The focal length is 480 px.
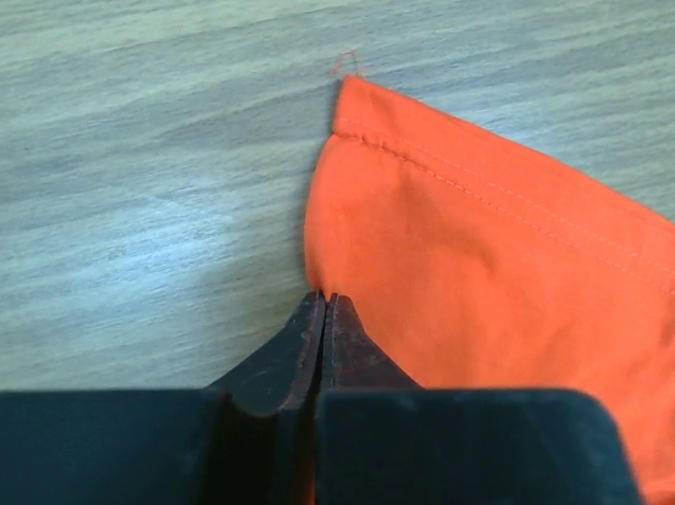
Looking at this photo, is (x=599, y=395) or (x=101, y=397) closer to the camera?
(x=101, y=397)

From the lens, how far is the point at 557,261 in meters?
0.161

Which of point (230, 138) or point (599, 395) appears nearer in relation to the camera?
point (230, 138)

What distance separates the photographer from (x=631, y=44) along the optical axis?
0.157m

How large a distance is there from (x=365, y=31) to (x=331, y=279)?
0.256 ft

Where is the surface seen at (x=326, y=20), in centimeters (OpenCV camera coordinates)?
(-0.3, -7.1, 14.5)

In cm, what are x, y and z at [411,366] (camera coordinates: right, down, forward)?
(2.5, 3.8, 15.9)

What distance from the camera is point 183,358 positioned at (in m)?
0.151

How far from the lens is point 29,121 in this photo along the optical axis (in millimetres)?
138

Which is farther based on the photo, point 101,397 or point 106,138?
point 106,138

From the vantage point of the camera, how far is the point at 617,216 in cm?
16.1

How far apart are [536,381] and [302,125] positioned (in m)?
0.117

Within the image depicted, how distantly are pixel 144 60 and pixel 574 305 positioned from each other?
159 mm

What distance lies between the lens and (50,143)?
14.0 cm

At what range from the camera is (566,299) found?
163mm

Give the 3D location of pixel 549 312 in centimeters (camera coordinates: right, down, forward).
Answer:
(7.3, 2.1, 16.2)

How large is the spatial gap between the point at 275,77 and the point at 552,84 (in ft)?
0.297

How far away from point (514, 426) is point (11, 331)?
157 millimetres

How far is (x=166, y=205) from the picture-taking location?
146mm

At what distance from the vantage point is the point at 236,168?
0.482 ft

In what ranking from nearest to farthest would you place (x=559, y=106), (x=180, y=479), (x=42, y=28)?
(x=180, y=479) → (x=42, y=28) → (x=559, y=106)

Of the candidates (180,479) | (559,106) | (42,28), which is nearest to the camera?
(180,479)

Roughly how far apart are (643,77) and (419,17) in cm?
8.1
